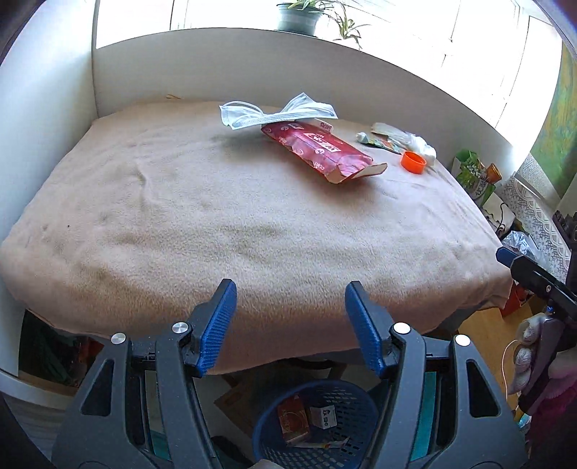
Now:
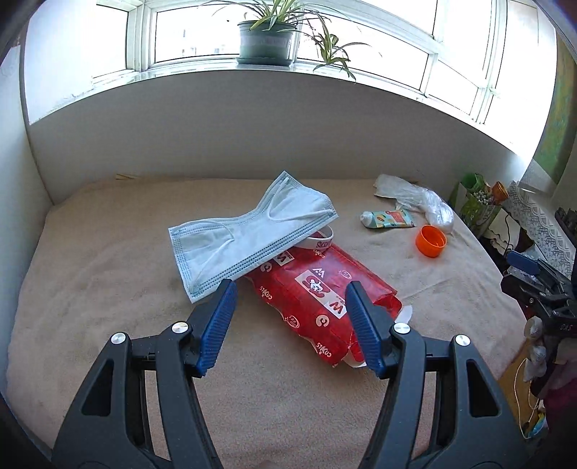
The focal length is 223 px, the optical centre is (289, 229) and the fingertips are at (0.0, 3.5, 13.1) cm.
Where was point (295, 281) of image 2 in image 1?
[302, 134]
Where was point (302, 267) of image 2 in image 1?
[308, 131]
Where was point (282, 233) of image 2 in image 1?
[296, 112]
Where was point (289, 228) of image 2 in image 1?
[301, 111]
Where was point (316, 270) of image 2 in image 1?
[319, 135]
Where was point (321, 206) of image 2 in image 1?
[326, 108]
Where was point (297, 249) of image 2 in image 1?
[306, 124]
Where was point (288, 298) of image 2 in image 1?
[297, 140]
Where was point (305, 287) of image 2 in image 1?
[309, 137]
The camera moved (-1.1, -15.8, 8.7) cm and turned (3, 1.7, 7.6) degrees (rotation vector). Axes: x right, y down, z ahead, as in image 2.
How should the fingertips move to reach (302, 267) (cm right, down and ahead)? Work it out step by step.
Match in image 1: (308, 131)
Lens distortion: too large to triangulate
Depth: about 20.8 cm
Right of the camera = (x - centre x) * depth / focal length = (302 - 289) * 20.8 / 223 = 1.2 cm
Down from the camera = (y - centre y) * depth / focal length = (267 - 229) * 20.8 / 223 = 3.5 cm
From the fingertips = (right, down, depth) - fingertips = (1.2, 3.5, 20.8) - (0.0, 3.5, 13.1) = (1.2, 0.0, 7.7) cm
If I closed now, would that point be between the fingertips? no
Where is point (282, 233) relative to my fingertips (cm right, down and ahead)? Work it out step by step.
Match in image 1: (296, 112)
Lens distortion: too large to triangulate
Depth: about 21.0 cm
Right of the camera = (x - centre x) * depth / focal length = (282 - 289) * 21.0 / 223 = -0.7 cm
Down from the camera = (y - centre y) * depth / focal length = (233 - 229) * 21.0 / 223 = 0.4 cm
From the fingertips = (right, down, depth) - fingertips = (-0.7, 0.4, 21.0) - (0.0, 3.5, 13.1) = (-0.7, -3.1, 7.9) cm
If I closed now, would that point be between the fingertips? no
